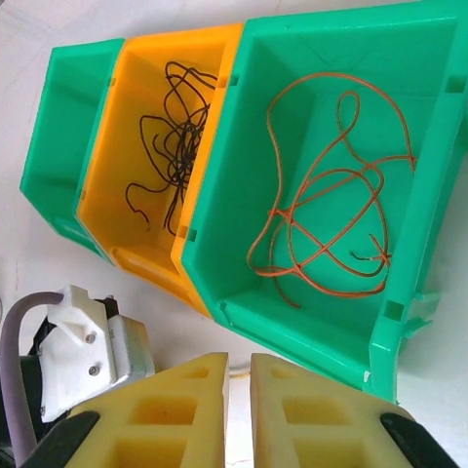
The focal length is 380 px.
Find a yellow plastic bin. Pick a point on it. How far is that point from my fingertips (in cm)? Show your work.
Where the fingertips would meet: pixel (239, 371), depth ≈ 9.4 cm
Yellow plastic bin: pixel (133, 236), depth ≈ 32.5 cm
Ahead = object depth − fingertip depth = 32.5 − 9.4 = 23.1 cm
Right of the fingertips ≈ -8.7 cm
Down from the fingertips ≈ -3.2 cm
Straight-line distance = √(ahead² + right² + down²) = √(23.1² + (-8.7)² + (-3.2)²) = 24.9 cm
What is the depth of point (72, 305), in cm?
21.9
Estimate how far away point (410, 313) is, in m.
0.150
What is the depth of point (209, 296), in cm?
23.3
